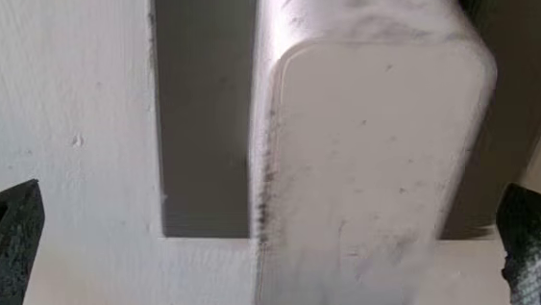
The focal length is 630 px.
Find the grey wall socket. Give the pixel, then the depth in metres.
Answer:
(200, 65), 0.135 metres

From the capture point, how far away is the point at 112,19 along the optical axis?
0.443 feet

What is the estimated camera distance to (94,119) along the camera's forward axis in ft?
0.485

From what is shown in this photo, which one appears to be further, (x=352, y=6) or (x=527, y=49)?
(x=527, y=49)

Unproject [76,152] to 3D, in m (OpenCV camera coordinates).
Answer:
(-0.048, 0.000, 0.152)

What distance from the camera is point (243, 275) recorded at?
0.182 meters

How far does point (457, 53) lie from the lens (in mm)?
85

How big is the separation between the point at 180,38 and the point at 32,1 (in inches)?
1.28

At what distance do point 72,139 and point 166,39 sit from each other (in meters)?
0.039

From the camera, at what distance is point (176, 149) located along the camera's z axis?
14.6 cm

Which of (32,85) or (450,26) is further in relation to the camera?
(32,85)

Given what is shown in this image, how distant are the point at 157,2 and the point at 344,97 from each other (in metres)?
0.054

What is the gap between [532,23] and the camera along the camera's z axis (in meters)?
0.134

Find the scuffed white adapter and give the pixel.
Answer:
(362,134)

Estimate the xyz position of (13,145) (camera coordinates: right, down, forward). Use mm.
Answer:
(-63, -2, 150)

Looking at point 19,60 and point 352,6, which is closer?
point 352,6

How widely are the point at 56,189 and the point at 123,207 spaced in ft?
0.058

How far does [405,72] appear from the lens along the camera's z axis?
0.087 meters

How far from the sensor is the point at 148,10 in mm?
134
